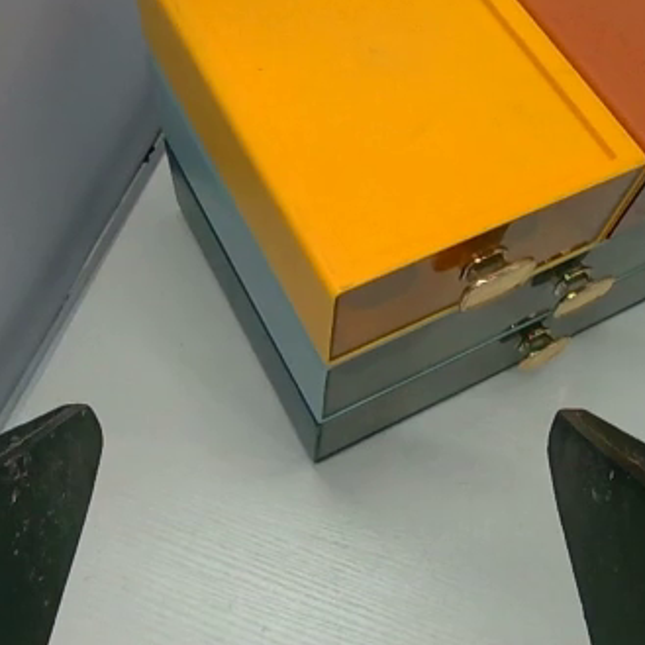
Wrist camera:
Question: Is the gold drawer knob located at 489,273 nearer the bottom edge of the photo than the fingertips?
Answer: No.

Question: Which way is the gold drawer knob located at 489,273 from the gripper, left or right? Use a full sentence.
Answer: The gold drawer knob located at 489,273 is positioned to the gripper's right.

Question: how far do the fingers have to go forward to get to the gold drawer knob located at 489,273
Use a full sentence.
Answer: Measured along the approach axis, the fingertips are short of the gold drawer knob located at 489,273 by 156 mm.

